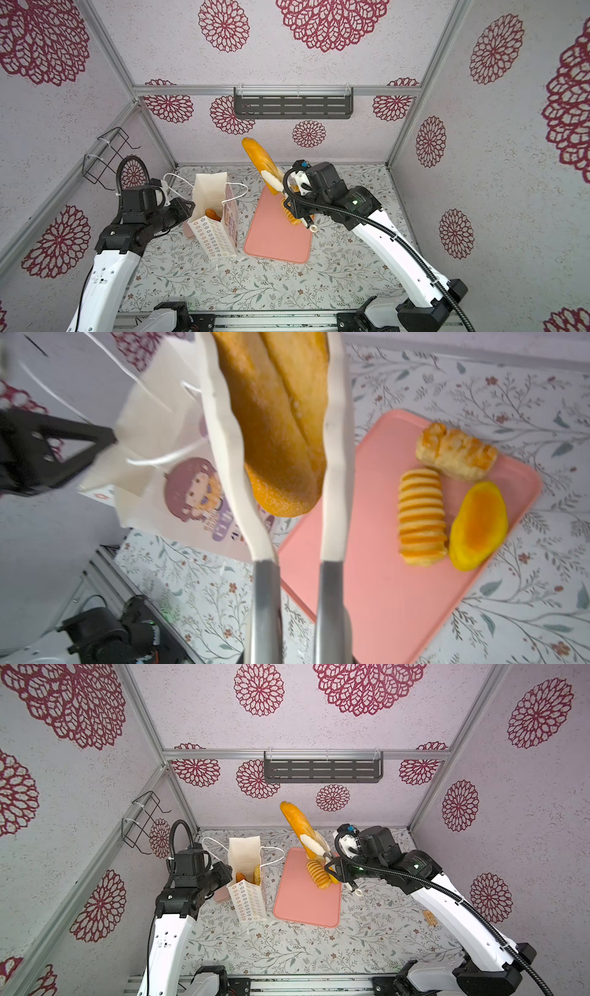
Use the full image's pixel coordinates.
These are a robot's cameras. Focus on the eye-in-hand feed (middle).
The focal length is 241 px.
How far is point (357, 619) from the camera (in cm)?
38.1
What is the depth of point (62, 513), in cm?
56.1
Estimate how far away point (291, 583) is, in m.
0.436
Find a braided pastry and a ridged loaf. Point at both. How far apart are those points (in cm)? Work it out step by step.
Braided pastry: at (456, 452), depth ≈ 36.2 cm
Ridged loaf: at (422, 516), depth ≈ 35.6 cm
Offset in the image plane ≈ 10.6 cm
Depth offset = 36.2 − 35.6 = 0.6 cm
Distance = √(offset in the image plane² + depth offset²) = √(10.6² + 0.6²) = 10.6 cm
